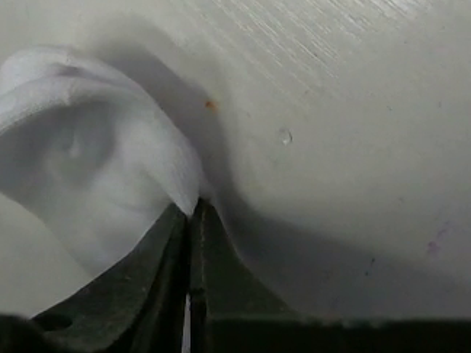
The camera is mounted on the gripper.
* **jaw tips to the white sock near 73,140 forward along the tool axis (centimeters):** 1.8
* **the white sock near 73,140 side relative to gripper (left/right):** left
